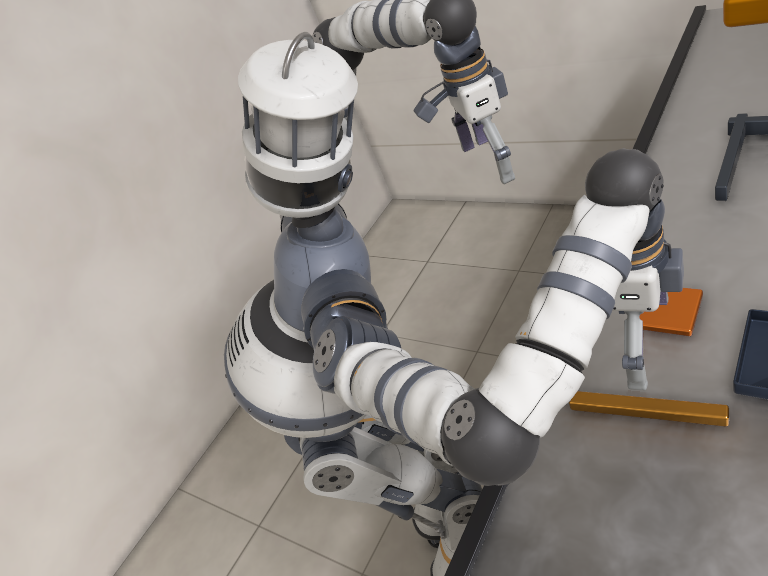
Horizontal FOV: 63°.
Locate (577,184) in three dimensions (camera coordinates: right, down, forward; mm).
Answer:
(753, -403, 2432)

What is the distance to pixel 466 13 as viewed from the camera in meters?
0.80

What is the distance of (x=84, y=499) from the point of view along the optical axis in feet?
6.16

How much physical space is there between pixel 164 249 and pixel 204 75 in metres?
0.59

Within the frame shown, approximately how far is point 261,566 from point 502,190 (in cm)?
170.3

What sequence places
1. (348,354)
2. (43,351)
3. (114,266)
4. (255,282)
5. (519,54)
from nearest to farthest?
1. (348,354)
2. (43,351)
3. (114,266)
4. (519,54)
5. (255,282)

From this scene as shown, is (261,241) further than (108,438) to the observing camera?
Yes

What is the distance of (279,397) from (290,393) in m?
0.02

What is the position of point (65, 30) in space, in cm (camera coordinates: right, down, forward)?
(-85.7, -69.3, 168.2)

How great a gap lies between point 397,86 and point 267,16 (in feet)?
1.86

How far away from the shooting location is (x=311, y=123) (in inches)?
30.03

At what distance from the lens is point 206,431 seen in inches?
87.86

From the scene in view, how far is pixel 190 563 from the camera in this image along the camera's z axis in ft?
6.29

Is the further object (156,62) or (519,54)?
(519,54)

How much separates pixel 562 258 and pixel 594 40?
66.83 inches

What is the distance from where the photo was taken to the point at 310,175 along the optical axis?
2.639 ft

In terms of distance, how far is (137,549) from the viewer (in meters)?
2.03

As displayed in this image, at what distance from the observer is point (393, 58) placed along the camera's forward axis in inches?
95.38

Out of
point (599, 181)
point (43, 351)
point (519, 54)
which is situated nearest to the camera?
point (599, 181)

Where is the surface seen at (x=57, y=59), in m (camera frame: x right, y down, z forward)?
(-0.874, -0.612, 1.673)

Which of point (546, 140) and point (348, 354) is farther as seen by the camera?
point (546, 140)

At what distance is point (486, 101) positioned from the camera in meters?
0.86

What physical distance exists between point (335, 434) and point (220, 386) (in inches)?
49.18
